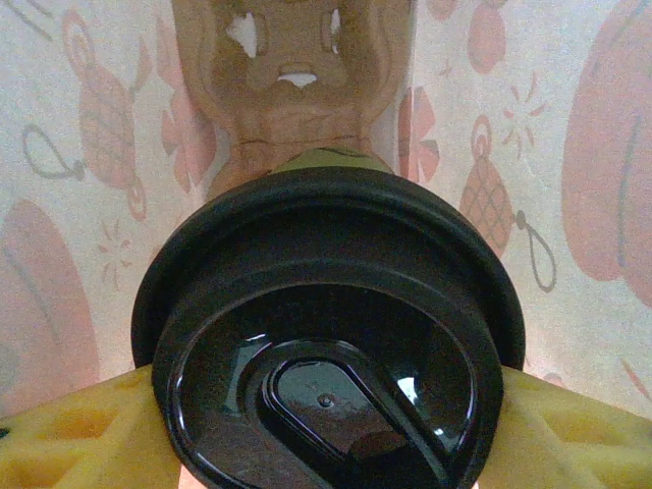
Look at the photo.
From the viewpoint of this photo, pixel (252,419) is 3.1 inches away.
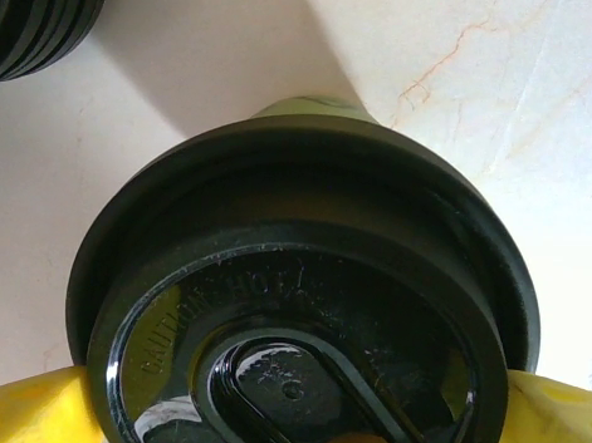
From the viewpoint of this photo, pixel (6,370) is 10.0 inches away.
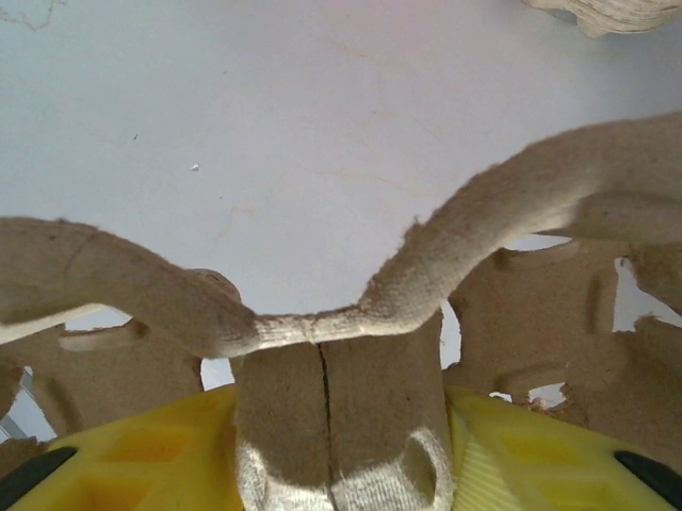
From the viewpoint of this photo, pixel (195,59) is 11.7 inches away.
